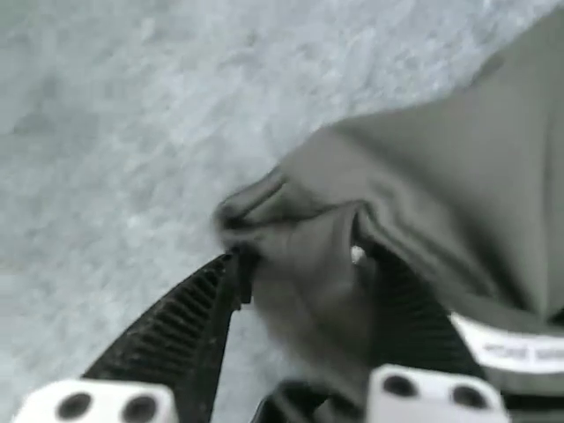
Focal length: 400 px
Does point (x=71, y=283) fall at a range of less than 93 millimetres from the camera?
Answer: No.
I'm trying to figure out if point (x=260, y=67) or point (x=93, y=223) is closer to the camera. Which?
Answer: The closer one is point (x=260, y=67).
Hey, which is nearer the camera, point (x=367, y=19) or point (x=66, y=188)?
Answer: It looks like point (x=367, y=19) is nearer.
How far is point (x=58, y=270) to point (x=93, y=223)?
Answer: approx 30 millimetres
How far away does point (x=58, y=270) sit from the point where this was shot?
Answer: I'd say 157 millimetres.
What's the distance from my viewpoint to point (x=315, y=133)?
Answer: The depth is 122 millimetres.
